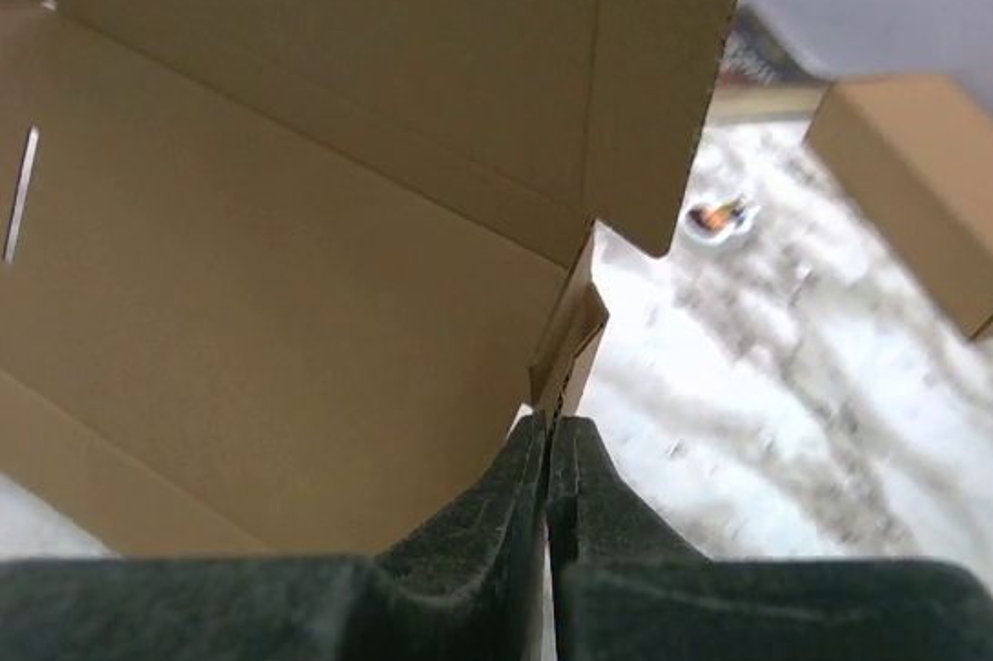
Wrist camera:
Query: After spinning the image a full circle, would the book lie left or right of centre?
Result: right
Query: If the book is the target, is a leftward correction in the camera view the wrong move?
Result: yes
